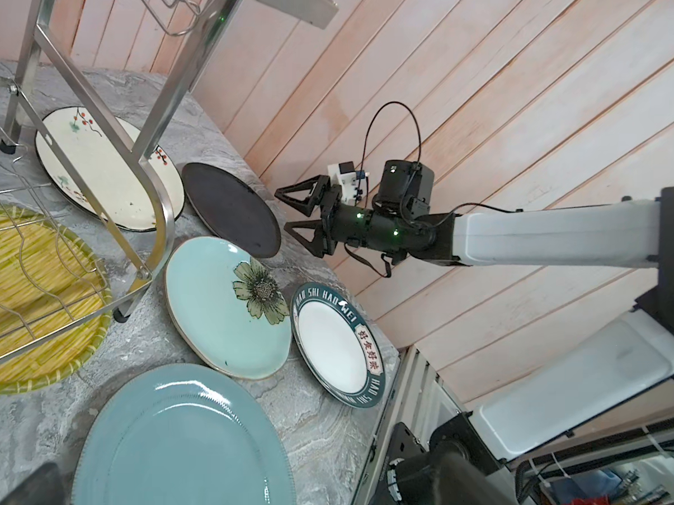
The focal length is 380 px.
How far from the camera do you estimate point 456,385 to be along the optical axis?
838 millimetres

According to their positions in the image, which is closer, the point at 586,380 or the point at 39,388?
the point at 39,388

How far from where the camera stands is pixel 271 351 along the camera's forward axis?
49.8cm

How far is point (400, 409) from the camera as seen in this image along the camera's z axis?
26.10 inches

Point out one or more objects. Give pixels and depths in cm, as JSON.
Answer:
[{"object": "plate", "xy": [232, 211], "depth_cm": 61.1}]

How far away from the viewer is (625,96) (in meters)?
0.649

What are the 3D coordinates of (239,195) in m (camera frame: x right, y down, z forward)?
(-0.174, -0.093, 0.641)

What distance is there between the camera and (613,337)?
0.425 meters

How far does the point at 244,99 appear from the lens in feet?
2.603

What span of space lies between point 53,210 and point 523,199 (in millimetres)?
708

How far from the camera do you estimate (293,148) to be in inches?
31.31

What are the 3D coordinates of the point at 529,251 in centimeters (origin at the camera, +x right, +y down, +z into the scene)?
(20.5, 0.0, 48.1)

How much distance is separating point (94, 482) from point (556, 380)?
44.8 cm

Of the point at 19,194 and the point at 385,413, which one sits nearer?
the point at 19,194

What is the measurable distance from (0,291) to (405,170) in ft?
1.671

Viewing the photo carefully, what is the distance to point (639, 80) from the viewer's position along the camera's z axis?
64.0 cm

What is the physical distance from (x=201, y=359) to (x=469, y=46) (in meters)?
0.613

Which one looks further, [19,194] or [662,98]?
[662,98]
